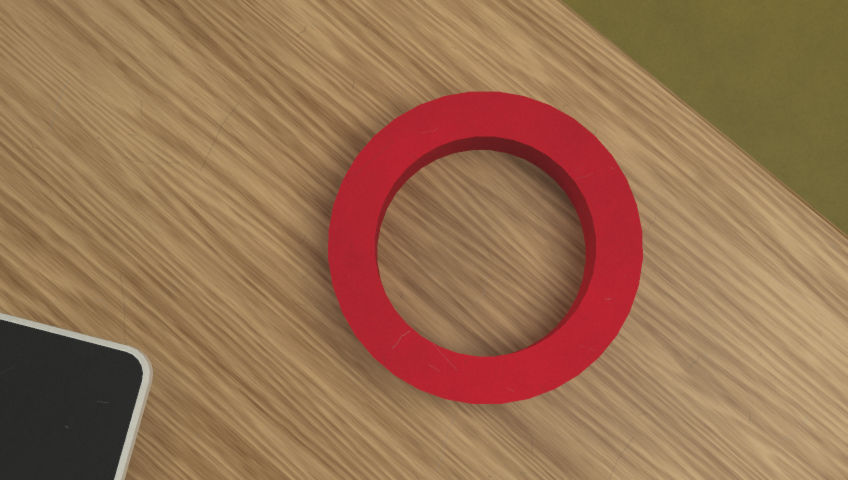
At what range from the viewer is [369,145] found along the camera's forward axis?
378mm

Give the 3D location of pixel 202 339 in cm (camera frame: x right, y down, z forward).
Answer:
(-8.0, 3.6, 39.4)

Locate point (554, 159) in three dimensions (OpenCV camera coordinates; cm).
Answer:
(4.5, -2.8, 37.8)

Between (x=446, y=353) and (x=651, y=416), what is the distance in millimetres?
81

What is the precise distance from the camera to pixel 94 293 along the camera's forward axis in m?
0.396

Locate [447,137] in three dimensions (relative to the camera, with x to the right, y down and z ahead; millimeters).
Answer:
(8, -36, 379)

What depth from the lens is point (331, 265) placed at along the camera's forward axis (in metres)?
0.373

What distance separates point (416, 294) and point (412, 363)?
0.114ft

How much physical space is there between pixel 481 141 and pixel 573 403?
0.099 meters

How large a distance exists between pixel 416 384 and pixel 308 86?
0.390 feet

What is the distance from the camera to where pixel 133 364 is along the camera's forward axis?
0.385 metres

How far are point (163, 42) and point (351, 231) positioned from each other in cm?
10.6

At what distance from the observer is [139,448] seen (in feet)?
1.278

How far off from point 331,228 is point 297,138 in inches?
1.82

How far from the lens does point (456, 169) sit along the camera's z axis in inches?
15.81

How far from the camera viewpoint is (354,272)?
14.69 inches

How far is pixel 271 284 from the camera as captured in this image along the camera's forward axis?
396 mm

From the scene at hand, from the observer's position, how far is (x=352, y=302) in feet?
1.220
